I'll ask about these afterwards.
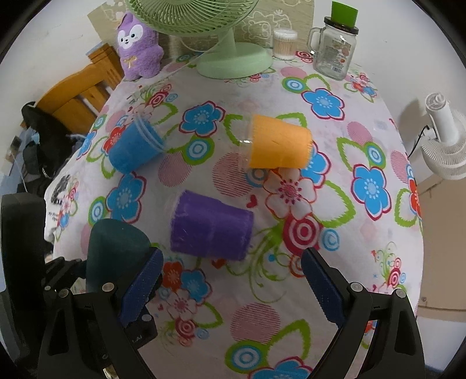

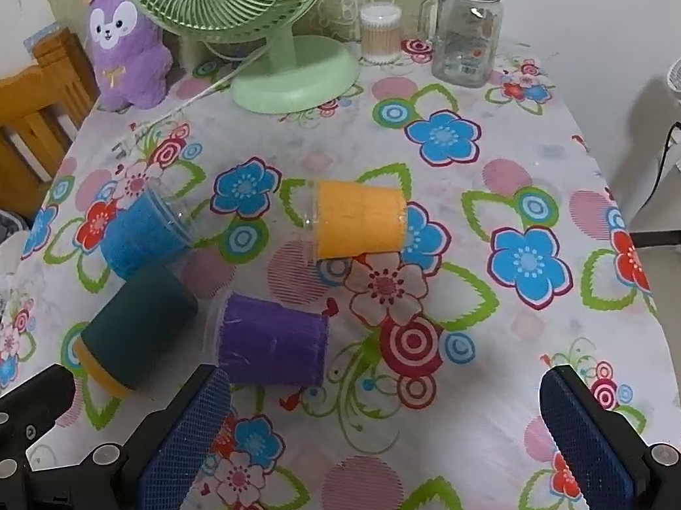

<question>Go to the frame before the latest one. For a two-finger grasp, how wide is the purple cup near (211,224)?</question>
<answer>Just about 0.071 meters.</answer>
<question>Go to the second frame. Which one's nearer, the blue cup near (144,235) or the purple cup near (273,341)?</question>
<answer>The purple cup is the nearer one.</answer>
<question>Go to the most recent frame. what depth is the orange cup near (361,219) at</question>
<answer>Maybe 0.307 meters.</answer>
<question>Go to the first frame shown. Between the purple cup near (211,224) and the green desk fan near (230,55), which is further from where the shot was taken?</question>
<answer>Probably the green desk fan.</answer>
